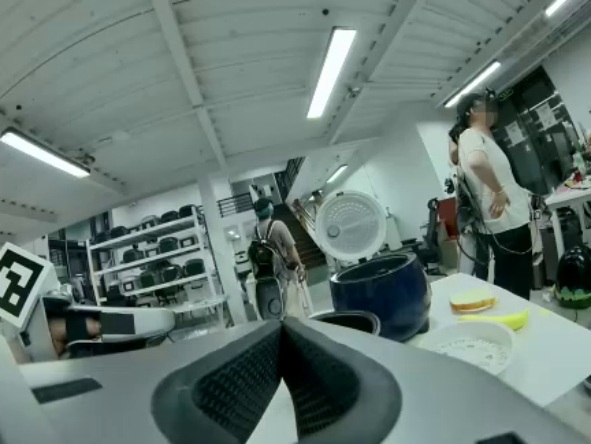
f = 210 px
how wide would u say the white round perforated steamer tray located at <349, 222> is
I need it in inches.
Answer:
10.3 in
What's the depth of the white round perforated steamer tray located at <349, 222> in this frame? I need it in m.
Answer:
0.764 m
